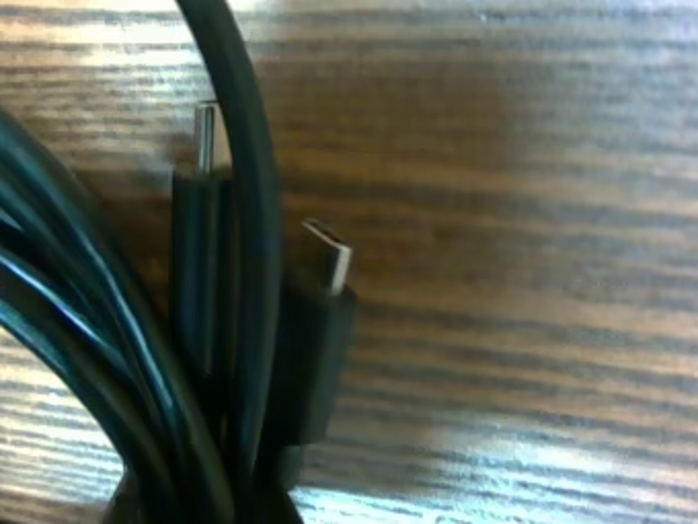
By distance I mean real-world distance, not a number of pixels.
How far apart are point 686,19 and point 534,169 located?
0.023 m

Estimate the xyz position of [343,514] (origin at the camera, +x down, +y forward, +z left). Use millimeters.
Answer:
(39, 105, 1)

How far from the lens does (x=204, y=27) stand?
76 mm

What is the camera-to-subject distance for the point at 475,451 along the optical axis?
10.0 cm

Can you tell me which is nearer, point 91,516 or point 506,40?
point 506,40

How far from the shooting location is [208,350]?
9.0 centimetres

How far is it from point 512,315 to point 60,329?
6.1 centimetres

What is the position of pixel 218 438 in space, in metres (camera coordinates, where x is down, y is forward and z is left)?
(0.024, 0.091, 0.018)

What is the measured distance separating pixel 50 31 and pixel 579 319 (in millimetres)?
82

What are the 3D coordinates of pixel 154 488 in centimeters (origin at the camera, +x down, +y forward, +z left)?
(3.0, 8.5, 2.6)

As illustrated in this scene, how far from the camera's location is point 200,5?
76 millimetres

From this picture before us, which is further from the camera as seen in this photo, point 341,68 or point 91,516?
point 91,516

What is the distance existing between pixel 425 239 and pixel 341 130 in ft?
0.060

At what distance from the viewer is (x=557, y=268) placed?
93mm

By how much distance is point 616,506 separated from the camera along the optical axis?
0.102 meters

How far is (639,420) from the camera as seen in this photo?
0.321 feet

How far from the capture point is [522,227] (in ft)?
0.301

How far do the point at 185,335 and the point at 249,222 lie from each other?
2.0 cm

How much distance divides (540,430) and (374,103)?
0.167ft

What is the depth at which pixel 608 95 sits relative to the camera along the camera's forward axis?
8.7 centimetres

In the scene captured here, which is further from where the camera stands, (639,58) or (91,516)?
(91,516)
